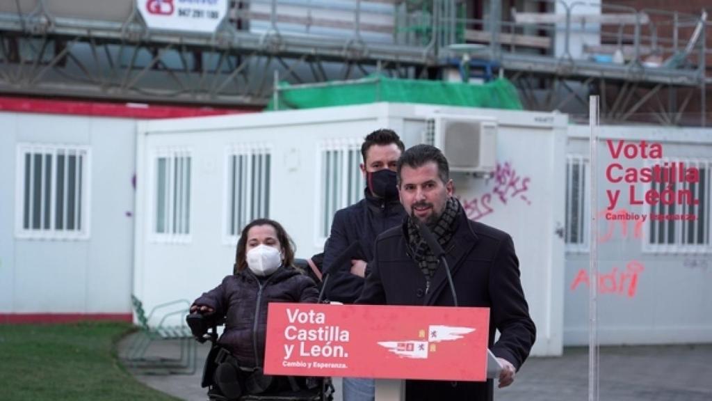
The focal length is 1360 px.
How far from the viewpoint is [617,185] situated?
38.5ft

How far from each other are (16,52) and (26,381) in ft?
40.9

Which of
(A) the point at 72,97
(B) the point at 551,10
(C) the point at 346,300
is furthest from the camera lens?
(B) the point at 551,10

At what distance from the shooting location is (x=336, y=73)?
2669 cm

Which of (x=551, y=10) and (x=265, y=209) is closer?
(x=265, y=209)

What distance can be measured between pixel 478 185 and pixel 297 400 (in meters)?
8.44

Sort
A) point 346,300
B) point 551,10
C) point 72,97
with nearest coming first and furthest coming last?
1. point 346,300
2. point 72,97
3. point 551,10

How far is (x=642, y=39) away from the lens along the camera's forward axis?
95.0ft

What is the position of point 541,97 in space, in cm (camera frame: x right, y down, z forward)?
(387, -216, 2847)

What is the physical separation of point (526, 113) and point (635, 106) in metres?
13.5

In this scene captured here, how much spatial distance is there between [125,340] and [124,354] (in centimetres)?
172

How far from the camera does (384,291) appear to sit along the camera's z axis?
511 cm

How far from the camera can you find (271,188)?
16.9m

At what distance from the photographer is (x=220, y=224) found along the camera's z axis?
17797 millimetres

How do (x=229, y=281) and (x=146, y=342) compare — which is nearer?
(x=229, y=281)

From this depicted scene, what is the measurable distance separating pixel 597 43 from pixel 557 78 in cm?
192

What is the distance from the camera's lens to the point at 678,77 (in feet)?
92.6

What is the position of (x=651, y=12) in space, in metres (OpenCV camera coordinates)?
(6.15, -3.89, 28.33)

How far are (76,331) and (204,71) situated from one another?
8645mm

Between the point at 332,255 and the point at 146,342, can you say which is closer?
the point at 332,255

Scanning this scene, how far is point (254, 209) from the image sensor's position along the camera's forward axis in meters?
17.4

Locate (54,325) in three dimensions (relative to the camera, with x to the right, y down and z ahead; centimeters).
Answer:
(-409, 169, 1852)

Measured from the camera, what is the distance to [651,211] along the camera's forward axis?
1184 cm
